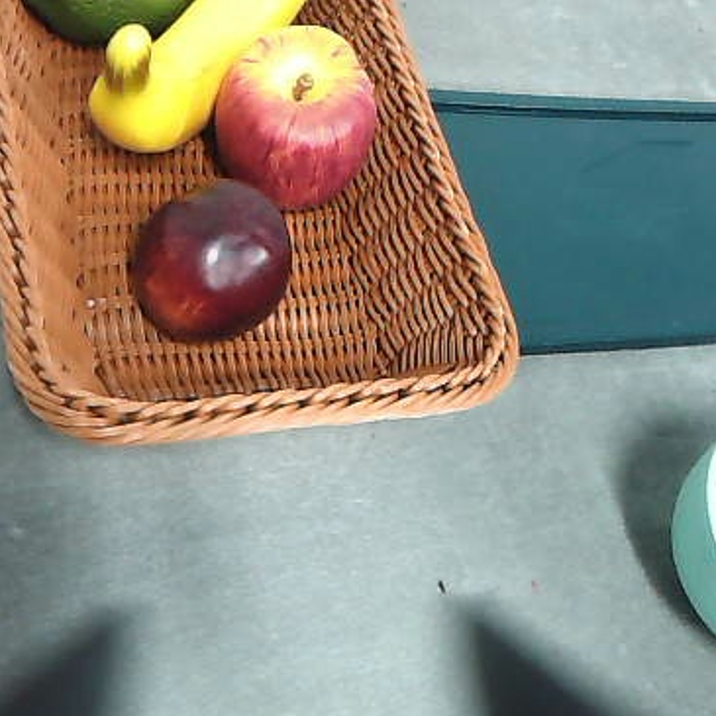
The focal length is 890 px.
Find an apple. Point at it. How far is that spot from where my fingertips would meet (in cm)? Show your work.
Where the fingertips would meet: pixel (302, 623), depth ≈ 12.3 cm
Apple: pixel (297, 114), depth ≈ 36.1 cm
Forward = object depth − fingertip depth = 36.1 − 12.3 = 23.8 cm
Right of the fingertips ≈ 0.0 cm
Down from the fingertips ≈ -14.9 cm
Straight-line distance = √(forward² + right² + down²) = √(23.8² + 0.0² + (-14.9)²) = 28.1 cm
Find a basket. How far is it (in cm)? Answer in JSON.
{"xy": [44, 312], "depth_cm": 30.9}
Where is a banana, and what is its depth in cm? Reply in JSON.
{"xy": [206, 36], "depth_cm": 38.8}
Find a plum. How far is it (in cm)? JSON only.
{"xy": [210, 259], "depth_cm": 32.8}
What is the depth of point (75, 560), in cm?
33.3
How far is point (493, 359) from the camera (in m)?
0.347
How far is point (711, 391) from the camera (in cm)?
46.1
